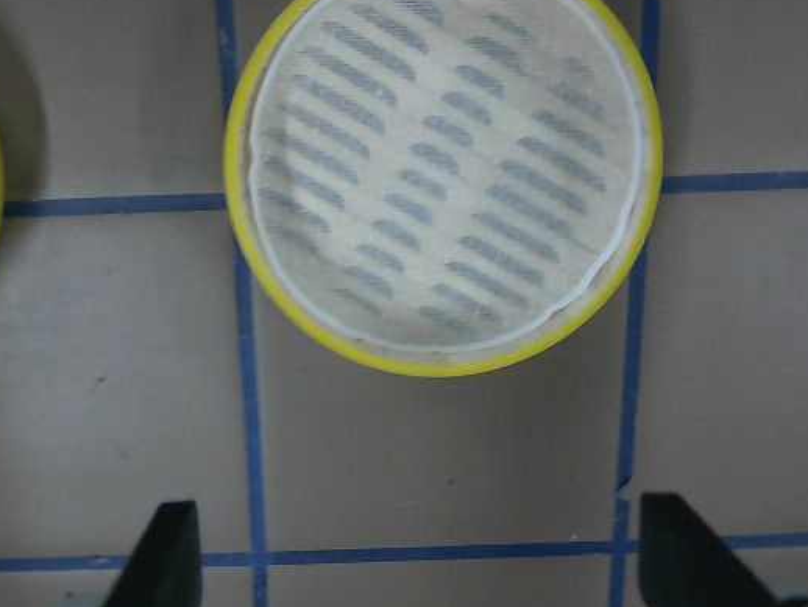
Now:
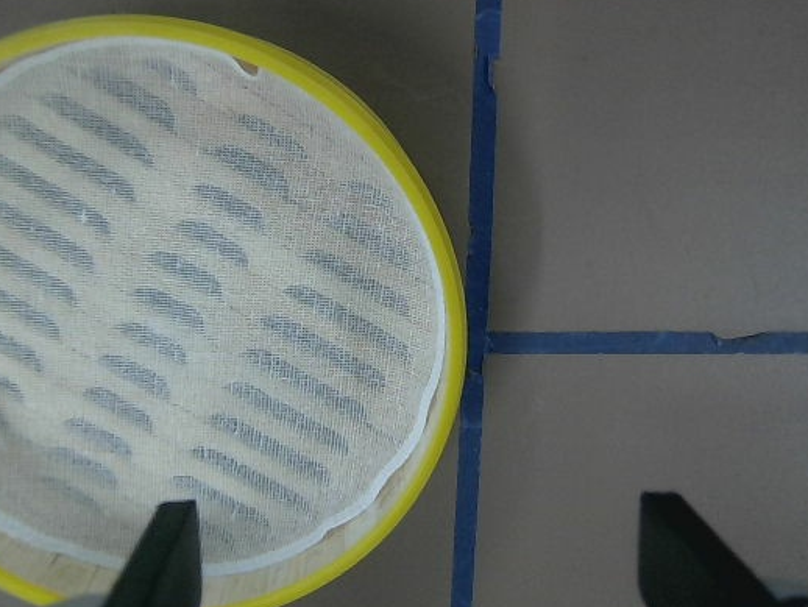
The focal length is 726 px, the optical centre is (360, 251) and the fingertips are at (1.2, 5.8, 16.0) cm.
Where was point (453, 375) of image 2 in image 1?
[653, 183]
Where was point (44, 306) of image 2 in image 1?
[348, 160]
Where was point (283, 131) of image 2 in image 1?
[520, 23]
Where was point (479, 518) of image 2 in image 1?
[645, 323]
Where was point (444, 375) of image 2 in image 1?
[644, 187]
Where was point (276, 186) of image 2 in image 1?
[514, 64]
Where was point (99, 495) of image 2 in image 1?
[380, 301]
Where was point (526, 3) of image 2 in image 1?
out of view
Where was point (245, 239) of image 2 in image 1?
[491, 104]
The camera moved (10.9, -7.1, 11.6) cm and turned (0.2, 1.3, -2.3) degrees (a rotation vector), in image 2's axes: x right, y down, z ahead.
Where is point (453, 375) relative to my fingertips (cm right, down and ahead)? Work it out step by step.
Match in image 1: (653, 183)
Lens distortion: small
Without the rotation = (653, 183) rotated by (-0.2, -1.3, 2.3) degrees = (636, 198)
Disparity in x = 636 - 453 = 183 px
Pixels from centre = 636 - 360 = 276 px
Depth = (focal length * move right - pixels from centre * move ahead) / disparity = (726 * 10.9 - 276 * 11.6) / 183 = (7913.4 - 3201.6) / 183 = 4711.8 / 183 = 25.7 cm
Right of the camera = (x - centre x) * depth / focal length = (453 - 360) * 25.7 / 726 = 3.3 cm
Down from the camera = (y - centre y) * depth / focal length = (375 - 251) * 25.7 / 726 = 4.4 cm
From the fingertips = (right, down, depth) - fingertips = (3.3, 4.4, 25.7) - (1.2, 5.8, 16.0) = (2.1, -1.4, 9.7) cm
If I closed now, would that point be between the fingertips? no
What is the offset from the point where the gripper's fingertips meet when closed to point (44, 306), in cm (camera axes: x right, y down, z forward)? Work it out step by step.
Match in image 1: (348, 160)
Lens distortion: small
Without the rotation = (348, 160) rotated by (-0.2, -1.3, 2.3) degrees = (335, 162)
Disparity in x = 335 - 44 = 291 px
Pixels from centre = 335 - 360 = -25 px
Depth = (focal length * move right - pixels from centre * move ahead) / disparity = (726 * 10.9 - (-25) * 11.6) / 291 = (7913.4 - (-290)) / 291 = 8203.4 / 291 = 28.2 cm
Right of the camera = (x - centre x) * depth / focal length = (44 - 360) * 28.2 / 726 = -12.3 cm
Down from the camera = (y - centre y) * depth / focal length = (306 - 251) * 28.2 / 726 = 2.1 cm
From the fingertips = (right, down, depth) - fingertips = (-12.3, 2.1, 28.2) - (1.2, 5.8, 16.0) = (-13.5, -3.7, 12.2) cm
If I closed now, would that point be between the fingertips? no
